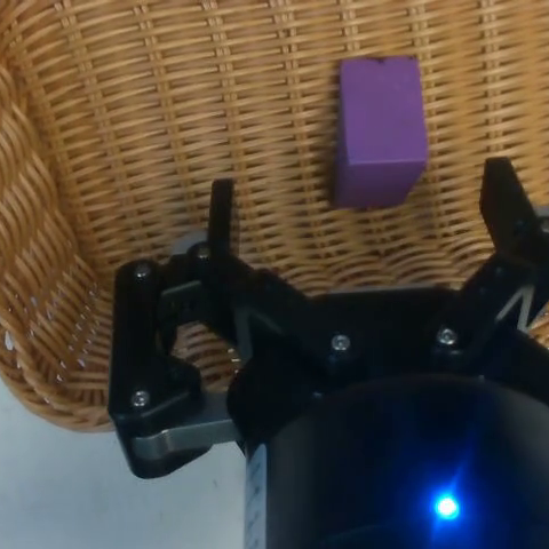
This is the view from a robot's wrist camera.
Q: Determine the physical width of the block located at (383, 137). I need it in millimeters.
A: Close to 31 mm.
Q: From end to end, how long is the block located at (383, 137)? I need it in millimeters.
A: 58 mm.
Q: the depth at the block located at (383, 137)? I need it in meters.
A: Depth: 0.254 m.
